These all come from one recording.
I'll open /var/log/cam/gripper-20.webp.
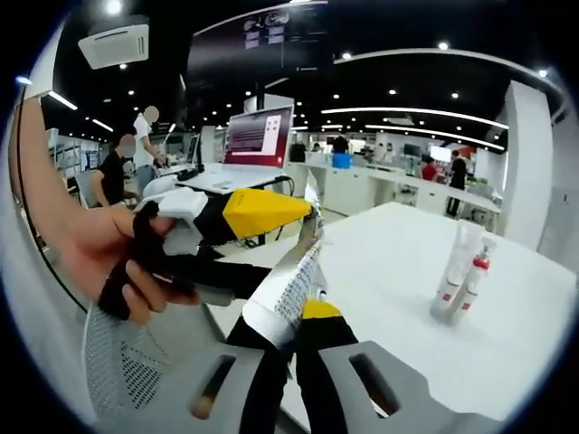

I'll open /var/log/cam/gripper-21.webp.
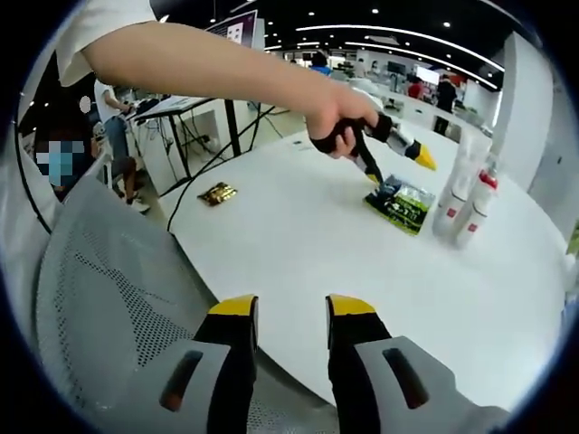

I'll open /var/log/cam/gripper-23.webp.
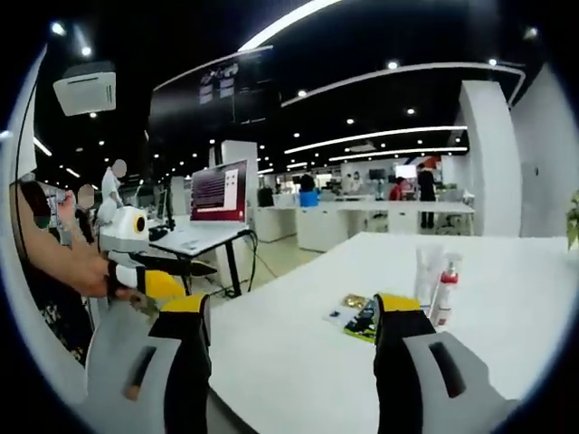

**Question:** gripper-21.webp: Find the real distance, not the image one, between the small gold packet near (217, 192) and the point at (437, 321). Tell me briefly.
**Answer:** About 413 millimetres.

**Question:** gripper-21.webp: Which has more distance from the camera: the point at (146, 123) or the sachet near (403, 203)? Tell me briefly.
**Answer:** My answer is the point at (146, 123).

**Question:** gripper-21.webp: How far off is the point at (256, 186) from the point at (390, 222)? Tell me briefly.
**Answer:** That's roughly 254 millimetres.

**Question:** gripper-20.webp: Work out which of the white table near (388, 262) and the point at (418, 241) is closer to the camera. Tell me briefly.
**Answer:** It looks like the white table near (388, 262) is nearer.

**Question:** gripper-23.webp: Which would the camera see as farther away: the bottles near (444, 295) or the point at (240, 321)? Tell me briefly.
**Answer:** The point at (240, 321) lies farther out.

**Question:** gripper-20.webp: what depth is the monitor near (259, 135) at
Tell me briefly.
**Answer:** 652 millimetres or so.

